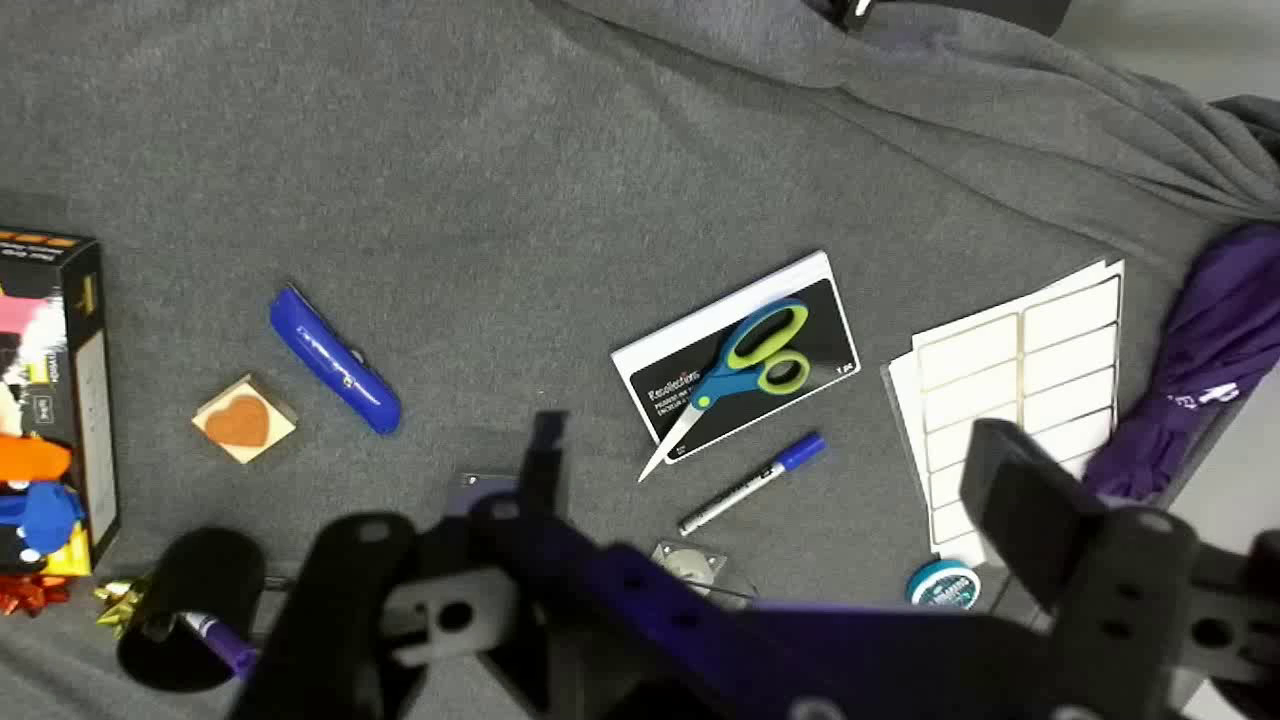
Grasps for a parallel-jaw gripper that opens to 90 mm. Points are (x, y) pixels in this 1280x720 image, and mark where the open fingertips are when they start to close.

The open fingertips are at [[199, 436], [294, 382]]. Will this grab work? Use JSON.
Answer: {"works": true}

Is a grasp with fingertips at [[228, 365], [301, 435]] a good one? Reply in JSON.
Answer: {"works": true}

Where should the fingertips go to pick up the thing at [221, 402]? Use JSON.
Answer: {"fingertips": [[213, 368], [286, 452]]}

